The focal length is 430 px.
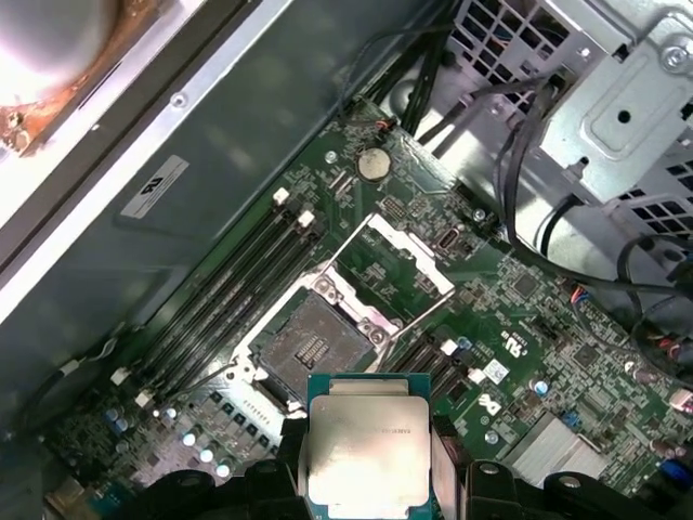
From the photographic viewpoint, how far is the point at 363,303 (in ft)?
0.87

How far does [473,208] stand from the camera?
273mm

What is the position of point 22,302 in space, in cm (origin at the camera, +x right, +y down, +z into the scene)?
(-9.6, 1.1, 12.7)

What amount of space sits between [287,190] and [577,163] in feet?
0.54

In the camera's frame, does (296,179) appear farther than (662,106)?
Yes

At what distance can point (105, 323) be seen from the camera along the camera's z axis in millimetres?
233

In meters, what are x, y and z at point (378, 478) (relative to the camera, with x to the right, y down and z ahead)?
(0.012, 0.075, 0.150)

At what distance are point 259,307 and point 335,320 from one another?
4.9 cm

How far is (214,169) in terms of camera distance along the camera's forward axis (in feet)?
0.64

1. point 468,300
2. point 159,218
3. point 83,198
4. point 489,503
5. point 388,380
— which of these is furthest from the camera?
point 468,300

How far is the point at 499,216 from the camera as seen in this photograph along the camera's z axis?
0.908 ft

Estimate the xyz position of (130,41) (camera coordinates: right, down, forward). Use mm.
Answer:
(-146, -152, 291)

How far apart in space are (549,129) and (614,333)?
0.505 ft

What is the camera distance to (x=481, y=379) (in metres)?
0.25

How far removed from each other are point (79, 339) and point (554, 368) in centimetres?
27.6

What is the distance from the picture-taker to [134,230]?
0.578 feet

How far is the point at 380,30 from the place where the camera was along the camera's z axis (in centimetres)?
23.5

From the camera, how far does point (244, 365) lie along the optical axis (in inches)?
10.52

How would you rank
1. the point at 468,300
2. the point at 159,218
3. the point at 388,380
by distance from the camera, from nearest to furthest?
1. the point at 388,380
2. the point at 159,218
3. the point at 468,300

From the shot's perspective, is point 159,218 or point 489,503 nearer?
point 489,503

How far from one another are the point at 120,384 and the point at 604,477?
0.31 meters

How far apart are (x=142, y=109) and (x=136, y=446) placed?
0.765 feet

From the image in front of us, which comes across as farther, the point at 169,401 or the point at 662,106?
the point at 169,401
